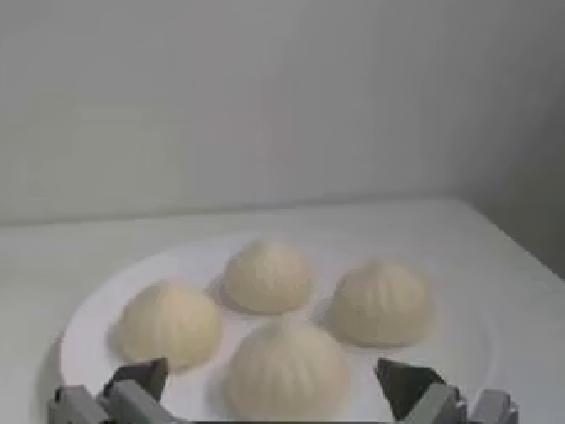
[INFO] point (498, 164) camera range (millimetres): 700
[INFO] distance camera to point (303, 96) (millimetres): 641
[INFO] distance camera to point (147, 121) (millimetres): 630
